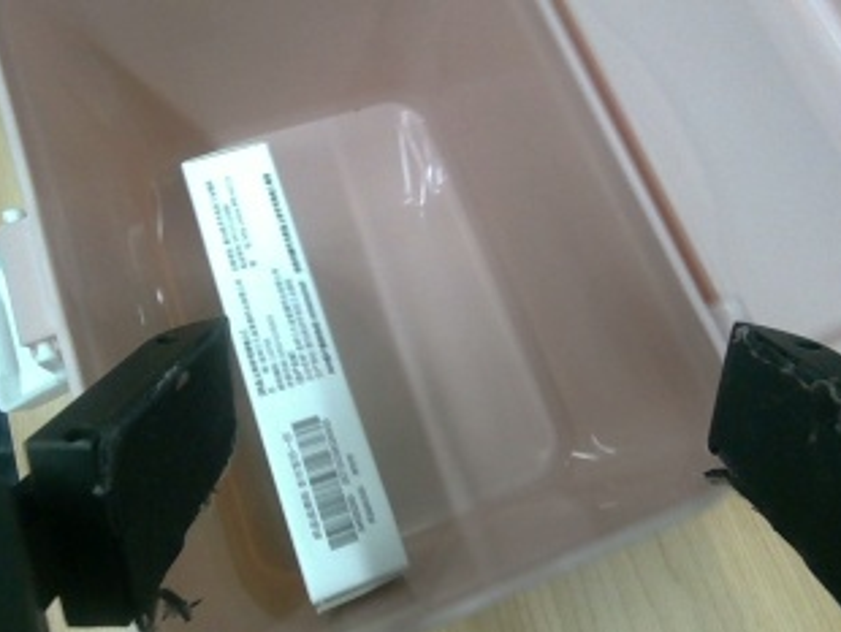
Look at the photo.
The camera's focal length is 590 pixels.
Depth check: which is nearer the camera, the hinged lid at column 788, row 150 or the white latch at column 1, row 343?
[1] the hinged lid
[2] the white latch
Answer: 2
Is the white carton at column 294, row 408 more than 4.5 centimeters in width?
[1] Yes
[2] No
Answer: 2
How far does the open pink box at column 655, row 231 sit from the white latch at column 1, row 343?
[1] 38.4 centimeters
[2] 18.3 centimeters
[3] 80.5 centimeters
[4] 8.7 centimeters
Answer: 2
